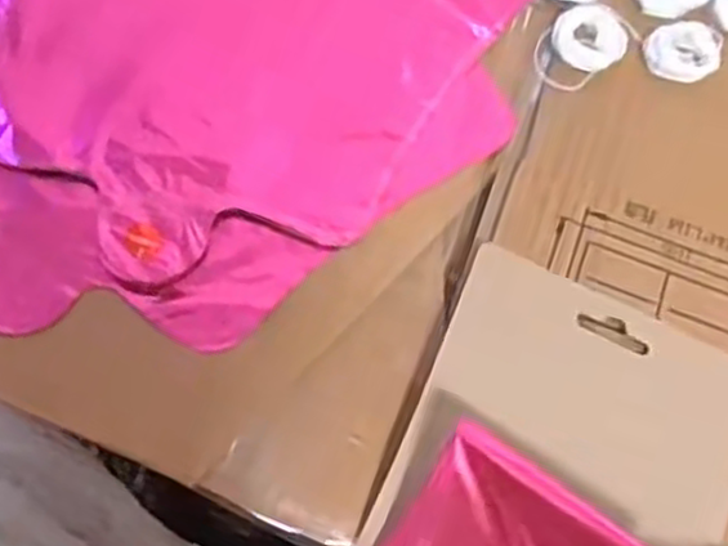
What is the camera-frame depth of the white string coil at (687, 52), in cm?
36.9
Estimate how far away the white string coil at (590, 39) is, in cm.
36.8
